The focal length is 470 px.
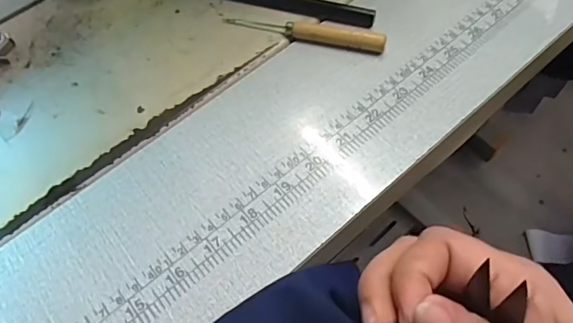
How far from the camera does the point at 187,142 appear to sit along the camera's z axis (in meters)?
0.302

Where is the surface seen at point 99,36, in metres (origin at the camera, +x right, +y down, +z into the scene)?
(-0.141, -0.094, 0.355)

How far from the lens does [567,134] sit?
43.15 inches

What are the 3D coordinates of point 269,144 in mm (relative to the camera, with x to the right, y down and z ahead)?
(-10, -11, 296)

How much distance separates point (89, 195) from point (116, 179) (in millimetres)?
18

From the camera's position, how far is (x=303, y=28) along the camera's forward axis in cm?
32.8

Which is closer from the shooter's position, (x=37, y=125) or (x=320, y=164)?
(x=320, y=164)

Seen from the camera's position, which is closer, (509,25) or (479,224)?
(509,25)

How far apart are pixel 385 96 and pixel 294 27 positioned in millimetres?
82

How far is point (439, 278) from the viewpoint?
7.12 inches

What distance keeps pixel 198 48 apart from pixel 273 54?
55mm

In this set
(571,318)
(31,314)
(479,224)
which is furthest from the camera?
(479,224)

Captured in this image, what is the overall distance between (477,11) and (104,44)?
275 millimetres

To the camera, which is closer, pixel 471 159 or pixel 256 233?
pixel 256 233

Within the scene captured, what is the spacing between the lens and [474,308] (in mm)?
181

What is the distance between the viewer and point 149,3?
369 millimetres

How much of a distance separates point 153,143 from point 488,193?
0.948m

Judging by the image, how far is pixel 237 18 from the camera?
13.73 inches

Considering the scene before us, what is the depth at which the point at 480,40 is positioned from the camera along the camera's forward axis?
0.320 meters

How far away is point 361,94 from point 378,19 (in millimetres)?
68

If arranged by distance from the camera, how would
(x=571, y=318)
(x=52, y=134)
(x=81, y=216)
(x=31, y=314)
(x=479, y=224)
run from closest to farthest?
(x=571, y=318), (x=31, y=314), (x=81, y=216), (x=52, y=134), (x=479, y=224)

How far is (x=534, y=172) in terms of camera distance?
1083mm

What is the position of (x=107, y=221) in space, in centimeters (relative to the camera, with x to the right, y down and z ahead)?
(-10.5, 3.5, 28.0)
